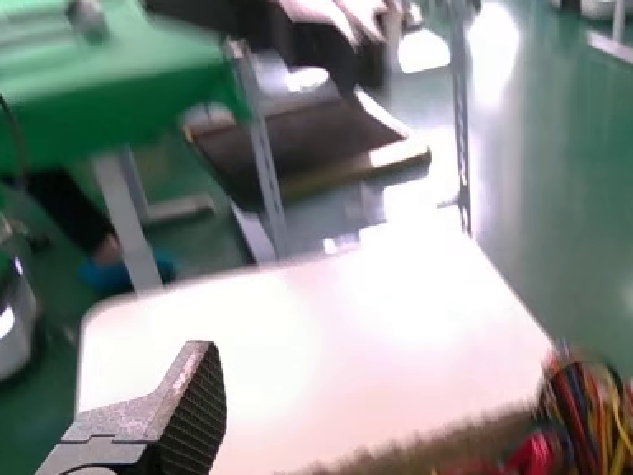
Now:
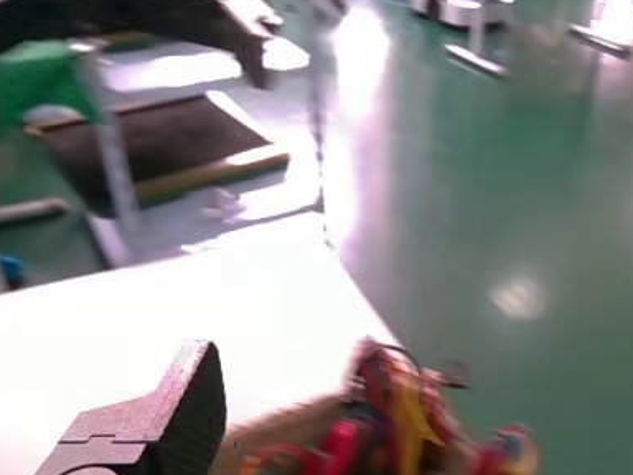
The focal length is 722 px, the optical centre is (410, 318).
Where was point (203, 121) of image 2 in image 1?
[345, 121]
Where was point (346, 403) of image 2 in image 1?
[533, 419]
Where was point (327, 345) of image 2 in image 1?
[481, 349]
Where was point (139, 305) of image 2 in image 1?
[292, 305]
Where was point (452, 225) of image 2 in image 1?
[592, 223]
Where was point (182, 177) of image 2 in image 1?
[324, 176]
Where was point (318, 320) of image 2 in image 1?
[469, 322]
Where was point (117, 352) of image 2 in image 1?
[272, 351]
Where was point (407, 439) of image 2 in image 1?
[610, 463]
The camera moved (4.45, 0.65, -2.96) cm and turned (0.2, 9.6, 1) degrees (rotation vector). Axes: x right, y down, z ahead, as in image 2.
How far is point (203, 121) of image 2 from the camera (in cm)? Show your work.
In image 1: (345, 121)
Lens distortion: small
Corrected for the turn = (345, 121) rotated by (-0.2, -9.6, -1) degrees = (217, 120)
Parallax in x = 217 - 203 = 14 px
Pixels from centre = 217 - 410 = -193 px
Depth = (focal length × move right - pixels from centre × move ahead) / parallax = (722 × 4.45 - (-193) × (-2.96)) / 14 = (3212.9 - 571.28) / 14 = 2641.62 / 14 = 188.7 cm
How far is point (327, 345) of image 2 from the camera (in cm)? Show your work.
In image 1: (481, 349)
Lens distortion: small
Corrected for the turn = (481, 349) rotated by (-0.2, -9.6, -1) degrees = (360, 351)
Parallax in x = 360 - 327 = 33 px
Pixels from centre = 360 - 410 = -50 px
Depth = (focal length × move right - pixels from centre × move ahead) / parallax = (722 × 4.45 - (-50) × (-2.96)) / 33 = (3212.9 - 148) / 33 = 3064.9 / 33 = 92.9 cm
